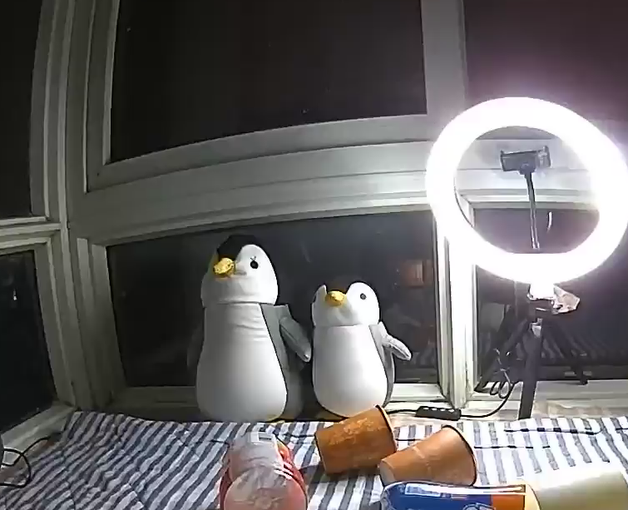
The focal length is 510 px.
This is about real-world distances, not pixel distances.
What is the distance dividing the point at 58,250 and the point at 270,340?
0.504 metres

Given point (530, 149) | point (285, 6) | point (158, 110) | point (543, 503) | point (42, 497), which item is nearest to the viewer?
point (543, 503)

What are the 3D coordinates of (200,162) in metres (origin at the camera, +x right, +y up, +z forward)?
(-0.199, 0.164, 0.870)

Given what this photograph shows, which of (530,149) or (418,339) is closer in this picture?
(530,149)

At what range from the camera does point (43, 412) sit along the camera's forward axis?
89.1 centimetres

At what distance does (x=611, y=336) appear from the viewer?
29.80 inches

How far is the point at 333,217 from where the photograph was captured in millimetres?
864

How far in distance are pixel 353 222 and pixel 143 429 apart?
1.559 feet

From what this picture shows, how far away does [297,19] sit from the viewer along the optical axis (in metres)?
0.835

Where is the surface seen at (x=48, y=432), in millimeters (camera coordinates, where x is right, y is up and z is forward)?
(-518, -290, 840)

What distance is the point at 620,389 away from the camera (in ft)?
2.359

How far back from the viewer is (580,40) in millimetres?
719

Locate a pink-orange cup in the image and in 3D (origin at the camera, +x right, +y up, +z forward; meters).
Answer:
[259,491], at (-0.058, -0.213, 0.438)

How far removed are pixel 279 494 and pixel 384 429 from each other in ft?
0.548

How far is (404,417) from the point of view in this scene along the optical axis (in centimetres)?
75.4

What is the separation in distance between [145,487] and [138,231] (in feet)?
1.598

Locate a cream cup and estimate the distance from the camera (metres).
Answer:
(580, 505), 0.342 metres

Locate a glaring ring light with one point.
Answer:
(529, 188)

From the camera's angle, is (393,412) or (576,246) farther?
(393,412)

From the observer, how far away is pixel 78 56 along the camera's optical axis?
3.048 ft
